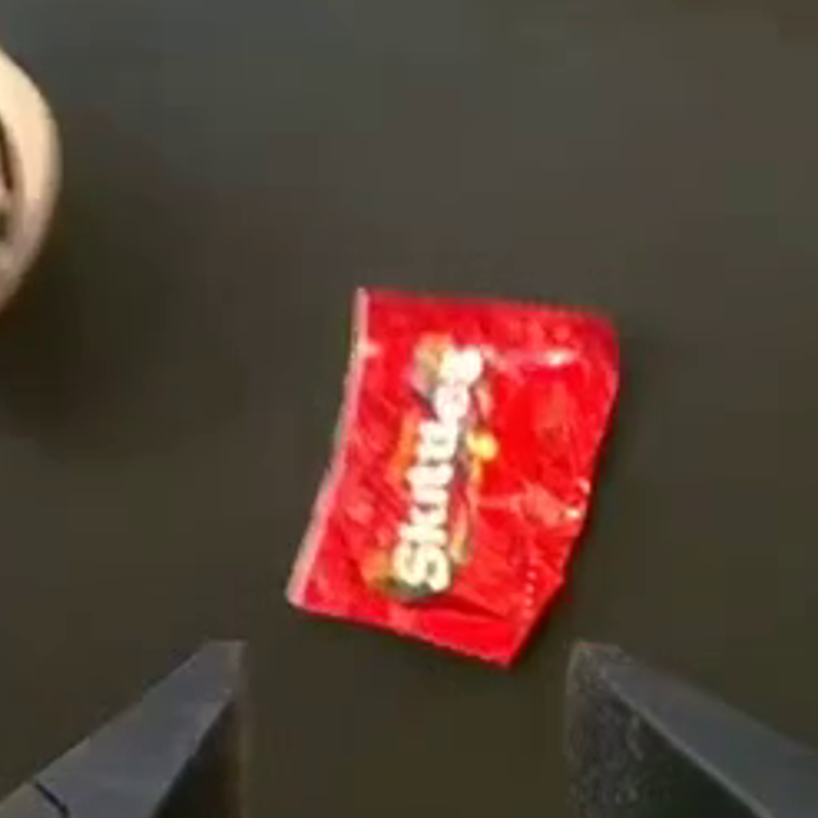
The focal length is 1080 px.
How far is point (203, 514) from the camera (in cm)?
30.7
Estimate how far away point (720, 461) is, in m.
0.238
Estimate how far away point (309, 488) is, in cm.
29.1
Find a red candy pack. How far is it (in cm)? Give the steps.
Location: (458, 471)
Edges: (418, 639), (499, 298)
Size in pixels = sqrt((499 - 418)^2 + (639 - 298)^2) = 350 px
Real size: about 8.6 cm
Distance = focal length * real size / size in pixels = 1080 * 8.6 / 350 = 26.5 cm
